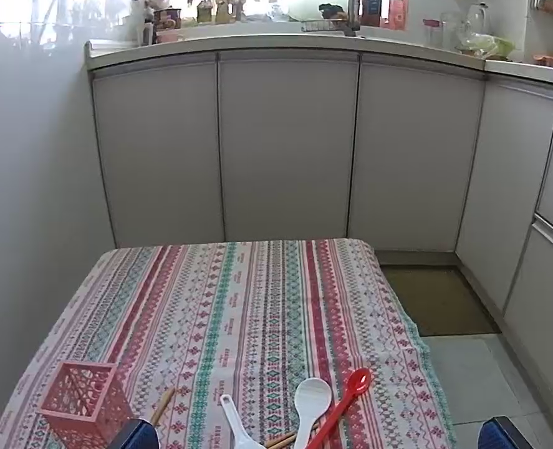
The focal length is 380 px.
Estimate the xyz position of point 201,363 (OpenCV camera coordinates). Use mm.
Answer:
(-110, 191, 510)

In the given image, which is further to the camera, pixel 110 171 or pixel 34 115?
pixel 110 171

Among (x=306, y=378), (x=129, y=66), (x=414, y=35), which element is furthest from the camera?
(x=414, y=35)

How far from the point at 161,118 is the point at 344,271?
2.514ft

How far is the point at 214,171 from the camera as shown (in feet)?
3.941

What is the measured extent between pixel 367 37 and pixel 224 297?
1.356 m

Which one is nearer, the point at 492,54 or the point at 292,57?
the point at 292,57

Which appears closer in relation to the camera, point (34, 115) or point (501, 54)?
point (34, 115)

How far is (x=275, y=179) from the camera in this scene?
1212 millimetres

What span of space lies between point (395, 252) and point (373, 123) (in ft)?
1.545

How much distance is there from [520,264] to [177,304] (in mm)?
853

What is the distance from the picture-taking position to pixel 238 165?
119.4 cm

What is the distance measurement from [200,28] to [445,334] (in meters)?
1.539

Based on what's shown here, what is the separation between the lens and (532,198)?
82.4cm

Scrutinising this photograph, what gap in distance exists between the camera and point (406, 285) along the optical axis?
126.4cm

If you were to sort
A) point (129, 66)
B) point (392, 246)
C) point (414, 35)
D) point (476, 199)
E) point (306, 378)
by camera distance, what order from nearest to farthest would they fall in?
point (306, 378) → point (129, 66) → point (476, 199) → point (392, 246) → point (414, 35)

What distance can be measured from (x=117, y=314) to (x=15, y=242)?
36.6 cm

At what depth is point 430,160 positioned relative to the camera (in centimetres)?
117.3

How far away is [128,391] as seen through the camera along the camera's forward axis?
452 mm

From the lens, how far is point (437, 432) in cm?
37.6

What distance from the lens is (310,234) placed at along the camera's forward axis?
4.223 feet

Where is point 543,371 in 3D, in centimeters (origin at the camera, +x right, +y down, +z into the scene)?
(65.5, 33.1, 72.0)

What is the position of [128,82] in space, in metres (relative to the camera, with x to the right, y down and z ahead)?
(-0.458, -0.458, 1.079)
